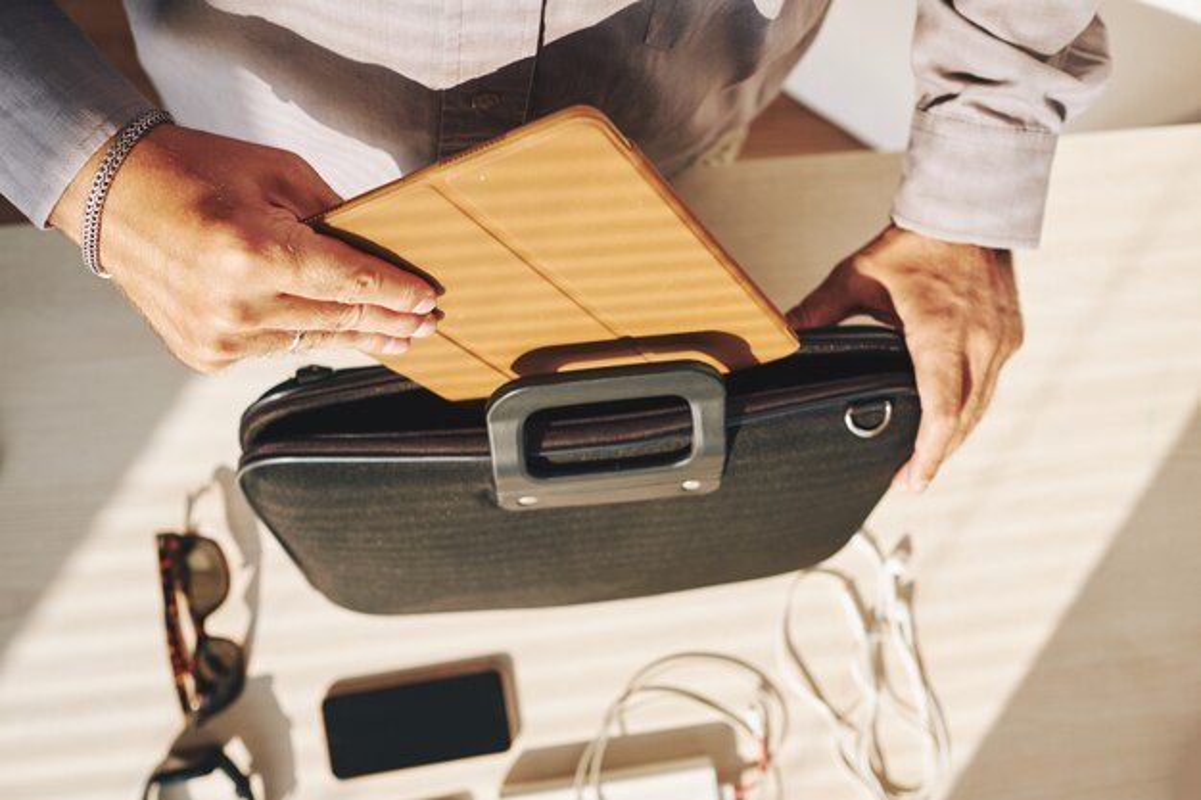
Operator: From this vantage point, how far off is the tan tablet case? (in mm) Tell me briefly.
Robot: 604 mm or so.
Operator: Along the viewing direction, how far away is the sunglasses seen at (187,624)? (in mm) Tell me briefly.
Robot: Estimated at 810 mm.
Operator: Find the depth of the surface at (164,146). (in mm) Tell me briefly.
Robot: I'd say 650 mm.
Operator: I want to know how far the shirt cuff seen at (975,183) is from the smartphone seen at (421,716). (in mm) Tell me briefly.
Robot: Around 497 mm, point to point.
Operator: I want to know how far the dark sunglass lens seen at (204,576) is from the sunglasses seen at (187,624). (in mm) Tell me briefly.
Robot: Just about 42 mm.
